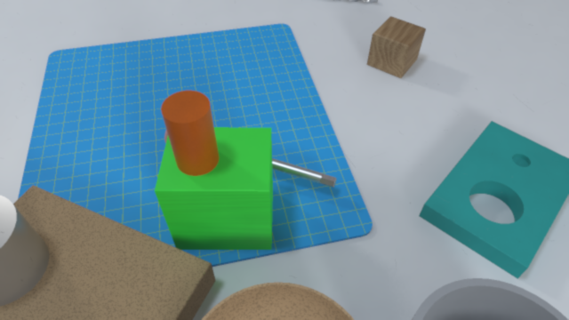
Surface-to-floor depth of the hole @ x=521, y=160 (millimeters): 4
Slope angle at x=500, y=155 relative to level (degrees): 0
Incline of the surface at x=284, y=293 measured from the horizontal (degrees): 82
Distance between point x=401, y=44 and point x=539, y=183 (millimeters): 156
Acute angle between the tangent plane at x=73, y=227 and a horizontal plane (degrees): 0
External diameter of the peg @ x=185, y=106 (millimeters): 24
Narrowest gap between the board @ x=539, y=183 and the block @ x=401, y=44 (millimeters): 89
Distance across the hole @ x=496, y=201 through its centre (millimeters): 35
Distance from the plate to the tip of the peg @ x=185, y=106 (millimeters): 40
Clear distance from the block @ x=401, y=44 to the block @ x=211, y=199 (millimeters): 171
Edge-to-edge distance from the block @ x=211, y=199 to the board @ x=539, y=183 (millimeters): 101
